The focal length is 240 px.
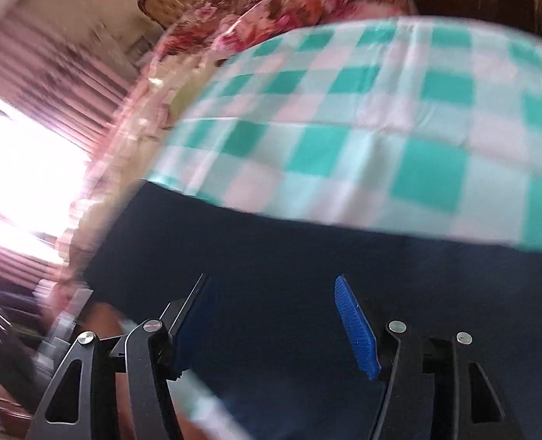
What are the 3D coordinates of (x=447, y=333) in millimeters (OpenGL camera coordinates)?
(103, -67, -102)

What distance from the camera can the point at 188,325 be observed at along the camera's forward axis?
0.261 feet

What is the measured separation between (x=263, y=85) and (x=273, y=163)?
16.7 cm

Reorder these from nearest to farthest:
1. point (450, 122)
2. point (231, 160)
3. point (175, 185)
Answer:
point (450, 122) < point (231, 160) < point (175, 185)

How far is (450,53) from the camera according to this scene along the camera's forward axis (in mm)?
164

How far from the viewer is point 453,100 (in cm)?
15.3

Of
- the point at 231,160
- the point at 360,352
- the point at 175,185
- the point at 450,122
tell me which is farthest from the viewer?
the point at 175,185

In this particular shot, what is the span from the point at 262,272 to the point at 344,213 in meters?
0.08

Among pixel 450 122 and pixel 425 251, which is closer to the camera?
pixel 425 251

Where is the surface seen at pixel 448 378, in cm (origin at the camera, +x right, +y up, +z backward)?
(5.6, -5.1, -4.7)

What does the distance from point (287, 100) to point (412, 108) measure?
6.37 inches

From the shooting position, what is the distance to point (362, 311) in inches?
3.27

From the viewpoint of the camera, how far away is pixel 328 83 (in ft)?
0.83

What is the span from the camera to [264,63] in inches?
14.23

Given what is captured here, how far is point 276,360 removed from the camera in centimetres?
16.0

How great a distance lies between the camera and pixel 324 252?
172 millimetres

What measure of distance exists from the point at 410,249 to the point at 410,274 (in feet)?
0.05

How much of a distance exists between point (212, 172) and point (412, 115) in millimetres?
245

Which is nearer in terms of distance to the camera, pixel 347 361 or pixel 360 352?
pixel 360 352

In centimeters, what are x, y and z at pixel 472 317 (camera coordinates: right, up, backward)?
(11.8, -5.7, -9.5)

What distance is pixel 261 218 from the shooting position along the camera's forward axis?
0.22 m

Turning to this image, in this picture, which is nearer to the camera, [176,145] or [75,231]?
[176,145]

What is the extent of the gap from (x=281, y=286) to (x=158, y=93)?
73.1 cm
